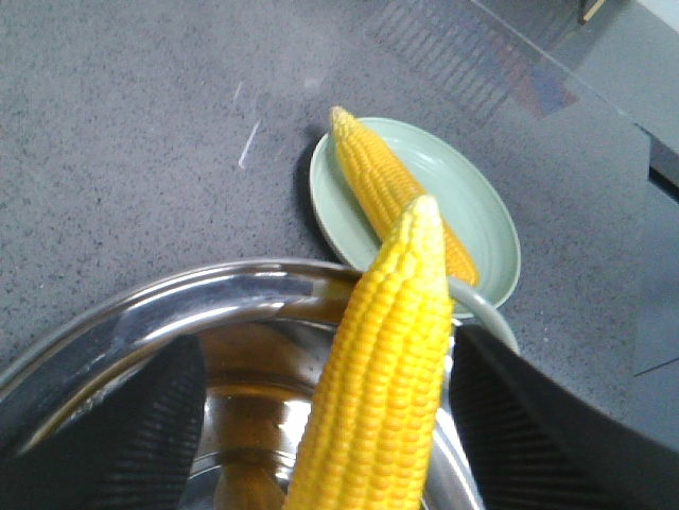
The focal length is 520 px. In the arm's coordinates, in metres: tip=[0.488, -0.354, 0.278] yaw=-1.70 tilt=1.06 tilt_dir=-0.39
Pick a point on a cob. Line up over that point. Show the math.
Cob: pixel (364, 451)
Where the gripper would land: (161, 493)
Offset right in the picture: about 0.040 m
Offset up in the picture: about -0.004 m
Picture right, in the arm's axes = (cos(yaw), sin(yaw)) = (cos(-1.70), sin(-1.70)) = (-0.129, -0.992)
Picture up, in the arm's axes = (-sin(yaw), cos(yaw)) = (0.992, -0.129)
Move = offset right * picture right + offset up * picture up = 0.040 * (-0.129, -0.992) + (-0.004) * (0.992, -0.129) = (-0.009, -0.039) m
Target = tip + move = (0.488, -0.354) + (-0.009, -0.039) = (0.479, -0.393) m
Length of the move = sqrt((-0.009)^2 + (-0.039)^2) = 0.040 m
Lined up to begin with (within 0.02 m)? 0.040 >= 0.02, so no
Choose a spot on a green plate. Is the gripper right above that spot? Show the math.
Green plate: pixel (472, 207)
Where the gripper would land: (161, 493)
Offset right in the picture: about 0.230 m
Offset up in the picture: about 0.244 m
Picture right, in the arm's axes = (cos(yaw), sin(yaw)) = (cos(-1.70), sin(-1.70)) = (-0.129, -0.992)
Picture up, in the arm's axes = (-sin(yaw), cos(yaw)) = (0.992, -0.129)
Move = offset right * picture right + offset up * picture up = 0.230 * (-0.129, -0.992) + 0.244 * (0.992, -0.129) = (0.212, -0.260) m
Target = tip + move = (0.488, -0.354) + (0.212, -0.260) = (0.700, -0.614) m
Length of the move = sqrt(0.212^2 + (-0.260)^2) = 0.335 m
Lined up (within 0.02 m)? 0.335 >= 0.02, so no
